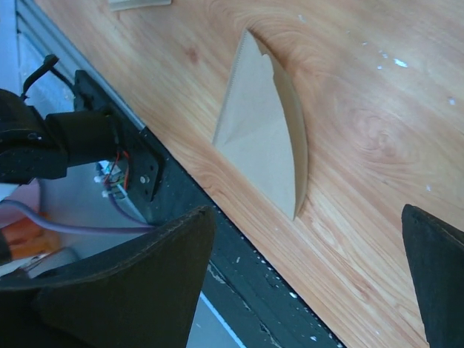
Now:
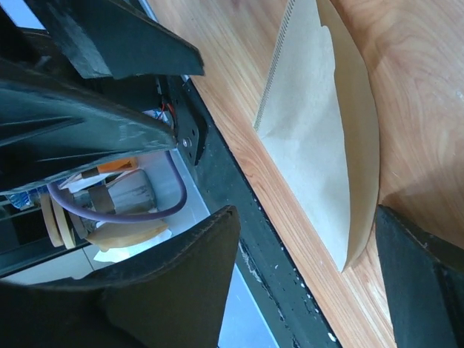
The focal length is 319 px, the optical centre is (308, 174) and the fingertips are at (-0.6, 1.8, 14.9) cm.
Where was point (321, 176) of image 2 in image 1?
[272, 151]
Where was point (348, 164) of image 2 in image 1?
[289, 133]
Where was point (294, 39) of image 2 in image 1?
[243, 70]
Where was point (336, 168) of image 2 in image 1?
[281, 136]
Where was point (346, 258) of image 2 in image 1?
[294, 211]
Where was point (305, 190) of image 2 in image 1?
[260, 171]
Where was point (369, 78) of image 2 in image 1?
[291, 82]
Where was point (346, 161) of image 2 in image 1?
[288, 132]
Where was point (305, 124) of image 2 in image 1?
[256, 119]
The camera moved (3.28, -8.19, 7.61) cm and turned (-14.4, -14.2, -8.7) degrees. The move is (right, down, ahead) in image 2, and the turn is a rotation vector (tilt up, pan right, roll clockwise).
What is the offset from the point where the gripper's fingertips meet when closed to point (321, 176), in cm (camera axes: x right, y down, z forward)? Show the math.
Same point in image 1: (272, 151)
Lens distortion: small
Corrected for the turn = (272, 151) rotated by (14.4, 14.2, 8.7) degrees = (362, 67)
Disparity in y = 67 - 176 = -109 px
Pixels from centre = 67 - 174 = -107 px
Depth = (focal length · move down - pixels from centre · move ahead) / disparity = (319 · (-8.19) - (-107) · 7.61) / (-109) = (-2612.61 - (-814.27)) / (-109) = -1798.34 / (-109) = 16.5 cm
Right of the camera = (x - centre x) · depth / focal length = (321 - 308) · 16.5 / 319 = 0.7 cm
Down from the camera = (y - centre y) · depth / focal length = (176 - 174) · 16.5 / 319 = 0.1 cm
Offset = (right, down, depth) - fingertips = (0.7, 0.1, 16.5) - (-0.6, 1.8, 14.9) = (1.3, -1.7, 1.6) cm
If I closed now, would that point be between the fingertips? no
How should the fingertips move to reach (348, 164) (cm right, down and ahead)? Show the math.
Same point in image 1: (289, 133)
Lens distortion: small
Corrected for the turn = (289, 133) rotated by (14.4, 14.2, 8.7) degrees = (384, 49)
Disparity in y = 49 - 164 = -115 px
Pixels from centre = 49 - 174 = -125 px
Depth = (focal length · move down - pixels from centre · move ahead) / disparity = (319 · (-8.19) - (-125) · 7.61) / (-115) = (-2612.61 - (-951.25)) / (-115) = -1661.36 / (-115) = 14.4 cm
Right of the camera = (x - centre x) · depth / focal length = (348 - 308) · 14.4 / 319 = 1.8 cm
Down from the camera = (y - centre y) · depth / focal length = (164 - 174) · 14.4 / 319 = -0.5 cm
Offset = (right, down, depth) - fingertips = (1.8, -0.5, 14.4) - (-0.6, 1.8, 14.9) = (2.4, -2.3, -0.5) cm
If I closed now, would that point be between the fingertips? maybe
